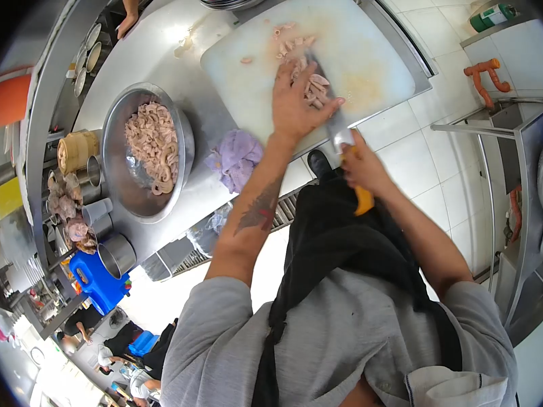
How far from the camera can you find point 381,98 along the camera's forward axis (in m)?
0.35

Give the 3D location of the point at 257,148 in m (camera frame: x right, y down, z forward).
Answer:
(-0.031, -0.121, 0.453)

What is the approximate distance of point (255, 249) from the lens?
1.226ft

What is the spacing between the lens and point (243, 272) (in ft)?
1.05

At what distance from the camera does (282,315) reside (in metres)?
0.22

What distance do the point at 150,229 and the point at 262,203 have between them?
54.6 cm

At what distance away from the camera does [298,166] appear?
4.537ft

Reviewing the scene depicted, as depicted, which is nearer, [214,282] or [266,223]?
[214,282]

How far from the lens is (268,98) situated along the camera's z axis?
42.4 centimetres

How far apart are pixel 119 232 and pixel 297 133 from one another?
2.908 feet

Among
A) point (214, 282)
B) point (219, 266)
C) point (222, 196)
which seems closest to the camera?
point (214, 282)

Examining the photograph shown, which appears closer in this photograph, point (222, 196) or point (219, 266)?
point (219, 266)

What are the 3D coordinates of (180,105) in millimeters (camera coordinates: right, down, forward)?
(-253, -269, 489)

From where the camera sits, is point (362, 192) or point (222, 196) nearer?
point (362, 192)

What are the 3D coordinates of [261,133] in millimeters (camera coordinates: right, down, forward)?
(-23, -155, 446)

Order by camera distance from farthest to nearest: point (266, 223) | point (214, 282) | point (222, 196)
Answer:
point (222, 196) → point (266, 223) → point (214, 282)

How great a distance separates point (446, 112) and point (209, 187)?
152.3 cm

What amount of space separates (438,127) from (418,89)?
107.0cm

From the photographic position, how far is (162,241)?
0.69m

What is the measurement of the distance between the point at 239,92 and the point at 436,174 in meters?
1.40

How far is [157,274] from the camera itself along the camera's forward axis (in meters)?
1.41

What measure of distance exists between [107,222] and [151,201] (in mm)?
417

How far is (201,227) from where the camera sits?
108.0cm
